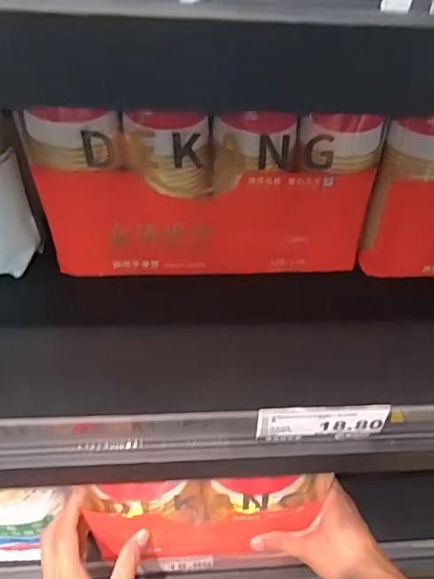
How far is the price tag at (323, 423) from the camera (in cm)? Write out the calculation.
Edge pixels: (256, 426), (387, 420)
True size ≈ 9.3 cm
Apparent size = sqrt((387 - 256)^2 + (426 - 420)^2) = 131 px
Focal length ≈ 510 px
Depth = focal length * true size / apparent size = 510 * 9.3 / 131 = 36.2 cm
